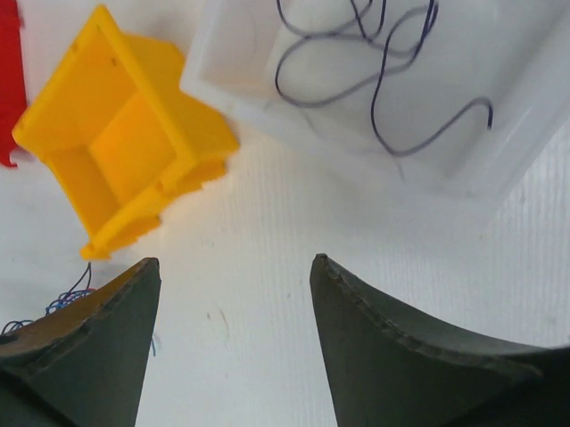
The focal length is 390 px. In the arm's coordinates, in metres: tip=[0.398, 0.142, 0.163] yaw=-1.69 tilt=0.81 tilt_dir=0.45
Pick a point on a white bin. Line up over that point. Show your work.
White bin: pixel (517, 52)
Going straight down, the gripper lands at: (333, 196)
Gap right in the image ≈ 0.097 m
Gap up in the image ≈ 0.088 m
Image right, in the arm's axes = (cos(yaw), sin(yaw)) = (cos(-1.69), sin(-1.69)) = (-0.119, -0.993)
Image up, in the arm's axes = (-sin(yaw), cos(yaw)) = (0.993, -0.119)
Move = gap right × image right + gap up × image up = 0.097 × (-0.119, -0.993) + 0.088 × (0.993, -0.119) = (0.076, -0.107) m
New position = tip + move = (0.398, 0.142) + (0.076, -0.107) = (0.474, 0.035) m
Length of the move = √(0.076² + (-0.107)²) = 0.131 m
Lined up before moving (within 0.02 m)? 0.131 ≥ 0.02, so no
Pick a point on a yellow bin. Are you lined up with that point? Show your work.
Yellow bin: pixel (131, 143)
Going straight down, the gripper lands at: (333, 196)
Gap right in the image ≈ -0.185 m
Gap up in the image ≈ 0.034 m
Image right, in the arm's axes = (cos(yaw), sin(yaw)) = (cos(-1.69), sin(-1.69)) = (-0.119, -0.993)
Image up, in the arm's axes = (-sin(yaw), cos(yaw)) = (0.993, -0.119)
Move = gap right × image right + gap up × image up = -0.185 × (-0.119, -0.993) + 0.034 × (0.993, -0.119) = (0.056, 0.180) m
New position = tip + move = (0.398, 0.142) + (0.056, 0.180) = (0.454, 0.322) m
Length of the move = √(0.056² + 0.180²) = 0.189 m
Lined up (within 0.02 m)? 0.189 ≥ 0.02, so no
